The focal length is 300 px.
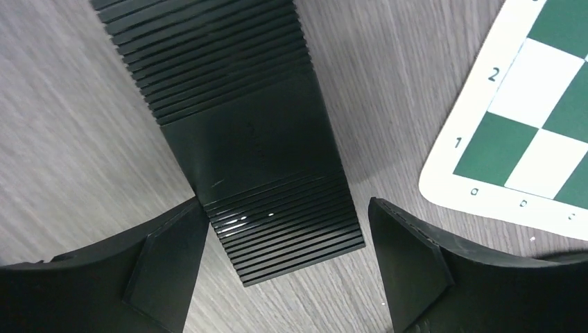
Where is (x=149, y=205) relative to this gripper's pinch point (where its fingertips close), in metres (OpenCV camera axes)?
(-0.073, 0.002, 0.007)

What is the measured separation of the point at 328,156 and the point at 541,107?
0.125 meters

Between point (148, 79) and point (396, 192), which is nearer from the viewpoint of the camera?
point (148, 79)

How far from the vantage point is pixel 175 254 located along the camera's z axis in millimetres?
107

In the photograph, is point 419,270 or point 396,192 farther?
point 396,192

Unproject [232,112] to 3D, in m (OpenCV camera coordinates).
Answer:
(-0.023, -0.021, 0.113)

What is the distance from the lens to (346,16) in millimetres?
131

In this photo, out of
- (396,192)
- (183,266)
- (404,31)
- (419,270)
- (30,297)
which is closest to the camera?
(30,297)

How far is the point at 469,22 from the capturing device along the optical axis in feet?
0.453

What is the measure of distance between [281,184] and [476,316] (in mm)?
82

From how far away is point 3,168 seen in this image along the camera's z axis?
5.54 inches

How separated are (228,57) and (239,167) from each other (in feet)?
0.140

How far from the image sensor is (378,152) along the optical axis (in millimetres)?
159

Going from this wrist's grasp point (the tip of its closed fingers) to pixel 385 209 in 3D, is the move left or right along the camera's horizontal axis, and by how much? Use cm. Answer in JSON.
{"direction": "right", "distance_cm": 4.1}

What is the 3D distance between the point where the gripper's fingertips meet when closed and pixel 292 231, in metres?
0.016

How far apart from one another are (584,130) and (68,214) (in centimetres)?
28.3

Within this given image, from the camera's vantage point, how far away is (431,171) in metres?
0.166

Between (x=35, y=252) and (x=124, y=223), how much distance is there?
0.052 metres

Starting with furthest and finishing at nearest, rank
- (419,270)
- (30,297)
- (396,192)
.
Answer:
1. (396,192)
2. (419,270)
3. (30,297)

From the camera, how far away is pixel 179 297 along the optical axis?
110 mm

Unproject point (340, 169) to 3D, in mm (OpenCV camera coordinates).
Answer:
(20, 1, 128)

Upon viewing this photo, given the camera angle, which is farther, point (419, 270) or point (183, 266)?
point (183, 266)

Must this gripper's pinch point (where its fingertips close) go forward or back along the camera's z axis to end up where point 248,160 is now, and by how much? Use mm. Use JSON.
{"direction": "back", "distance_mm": 27}

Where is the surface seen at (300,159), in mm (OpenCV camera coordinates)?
(3, -3, 124)

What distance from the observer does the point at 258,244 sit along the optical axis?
14.0cm

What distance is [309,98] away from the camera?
114mm

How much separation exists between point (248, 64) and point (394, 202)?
115 millimetres
